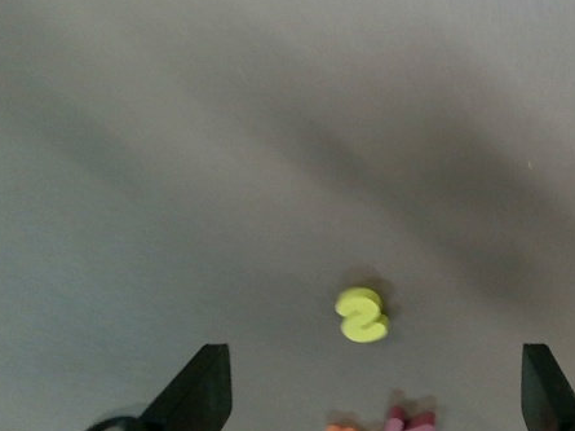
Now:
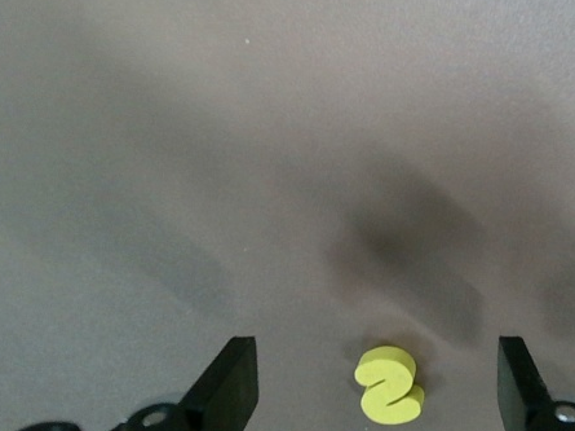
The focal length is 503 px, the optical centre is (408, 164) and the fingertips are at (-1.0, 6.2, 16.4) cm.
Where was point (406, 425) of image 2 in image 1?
[376, 341]
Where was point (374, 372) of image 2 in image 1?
[350, 306]
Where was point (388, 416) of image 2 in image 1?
[362, 336]
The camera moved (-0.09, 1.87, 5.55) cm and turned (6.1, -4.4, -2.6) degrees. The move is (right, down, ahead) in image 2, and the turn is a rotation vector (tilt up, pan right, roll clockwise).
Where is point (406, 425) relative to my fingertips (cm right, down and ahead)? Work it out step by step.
Match in image 1: (376, 341)
Lens distortion: small
With the camera's turn undone = (376, 341) rotated by (-6.1, 4.4, 2.6) degrees = (405, 402)
Shift in y = 402 − 425 = -23 px
Pixels from centre = 402 − 164 = 238 px
Depth = (focal length × move down − pixels from centre × move ahead) ÷ shift = (503 × 1.87 − 238 × 5.55) ÷ (-23) = (940.61 − 1320.9) ÷ (-23) = -380.29 ÷ (-23) = 16.5 cm
Right of the camera = (x − centre x) × depth ÷ focal length = (406 − 408) × 16.5 ÷ 503 = -0.1 cm
Down from the camera = (y − centre y) × depth ÷ focal length = (425 − 164) × 16.5 ÷ 503 = 8.6 cm
Offset = (right, down, depth) − fingertips = (-0.1, 8.6, 16.5) − (-1.0, 6.2, 16.4) = (0.9, 2.4, 0.1) cm
Between the fingers? no
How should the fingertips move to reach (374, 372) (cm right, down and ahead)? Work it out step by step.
Match in image 1: (350, 306)
Lens distortion: small
With the camera's turn undone = (350, 306) rotated by (-6.1, 4.4, 2.6) degrees = (380, 363)
Shift in y = 363 − 372 = -9 px, too small to triangulate
Estimated depth ≈ 16.3 cm
Right of the camera = (x − centre x) × depth ÷ focal length = (374 − 408) × 16.3 ÷ 503 = -1.1 cm
Down from the camera = (y − centre y) × depth ÷ focal length = (372 − 164) × 16.3 ÷ 503 = 6.7 cm
Offset = (right, down, depth) − fingertips = (-1.1, 6.7, 16.3) − (-1.0, 6.2, 16.4) = (-0.1, 0.5, -0.1) cm
Between the fingers? yes
